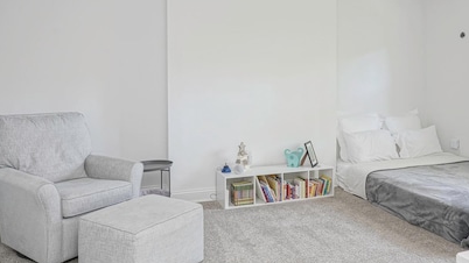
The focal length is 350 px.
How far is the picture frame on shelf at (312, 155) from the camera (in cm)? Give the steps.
Edges: (306, 141), (315, 166)
True span: about 29.5 cm
Apparent span = sqrt((315 - 306)^2 + (166 - 141)^2) = 27 px
Depth = focal length * true span / apparent span = 350 * 29.5 / 27 = 382.4 cm
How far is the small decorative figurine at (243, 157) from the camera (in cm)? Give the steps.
Edges: (242, 141), (242, 173)
True span: about 31.8 cm
Apparent span = 173 - 141 = 32 px
Depth = focal length * true span / apparent span = 350 * 31.8 / 32 = 347.8 cm
